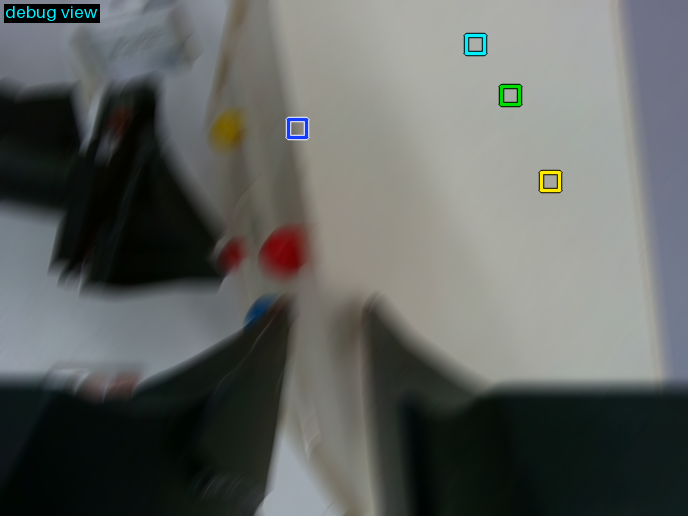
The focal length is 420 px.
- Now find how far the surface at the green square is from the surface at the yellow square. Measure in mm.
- Approx. 43 millimetres
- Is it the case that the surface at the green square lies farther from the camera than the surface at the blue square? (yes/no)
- Yes
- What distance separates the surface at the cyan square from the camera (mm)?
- Approx. 168 millimetres
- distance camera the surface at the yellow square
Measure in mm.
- Approx. 189 millimetres
